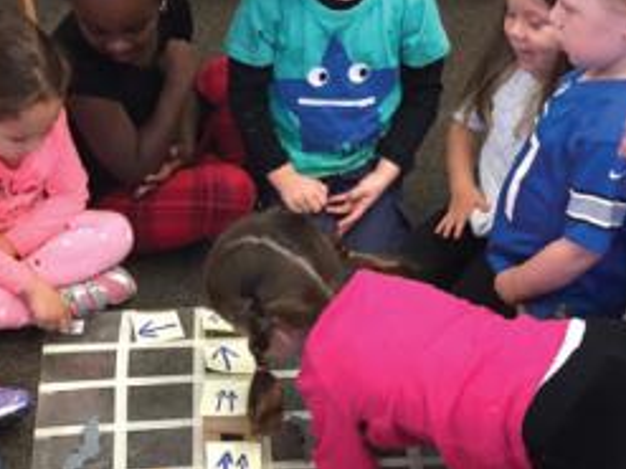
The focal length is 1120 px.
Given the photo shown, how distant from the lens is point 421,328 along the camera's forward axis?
1.32 metres

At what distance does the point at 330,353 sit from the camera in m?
1.31

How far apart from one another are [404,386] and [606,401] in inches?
8.9

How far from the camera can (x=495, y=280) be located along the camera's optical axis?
65.0 inches

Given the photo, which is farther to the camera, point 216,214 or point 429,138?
point 429,138

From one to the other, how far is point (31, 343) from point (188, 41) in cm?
60

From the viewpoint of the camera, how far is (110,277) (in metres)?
1.87

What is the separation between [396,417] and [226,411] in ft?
1.05

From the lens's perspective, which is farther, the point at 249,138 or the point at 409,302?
the point at 249,138

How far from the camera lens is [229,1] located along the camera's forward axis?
2750 millimetres

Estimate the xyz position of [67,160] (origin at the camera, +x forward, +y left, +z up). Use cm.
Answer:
(181, 40, 12)

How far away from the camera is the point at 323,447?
144 cm

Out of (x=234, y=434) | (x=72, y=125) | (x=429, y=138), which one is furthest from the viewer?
(x=429, y=138)

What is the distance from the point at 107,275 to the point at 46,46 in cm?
43

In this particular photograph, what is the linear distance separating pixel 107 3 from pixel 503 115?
2.09ft

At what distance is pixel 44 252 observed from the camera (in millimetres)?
1815

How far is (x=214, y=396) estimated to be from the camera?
1.58 meters

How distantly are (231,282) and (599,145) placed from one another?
48 cm

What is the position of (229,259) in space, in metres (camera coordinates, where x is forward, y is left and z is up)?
(1.34, 0.10, -0.03)

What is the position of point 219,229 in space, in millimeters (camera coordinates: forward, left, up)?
(2004, 170, 9)

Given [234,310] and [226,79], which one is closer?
[234,310]

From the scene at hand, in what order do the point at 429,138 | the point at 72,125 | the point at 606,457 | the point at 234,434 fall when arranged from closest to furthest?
the point at 606,457, the point at 234,434, the point at 72,125, the point at 429,138

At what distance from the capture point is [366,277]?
136 centimetres
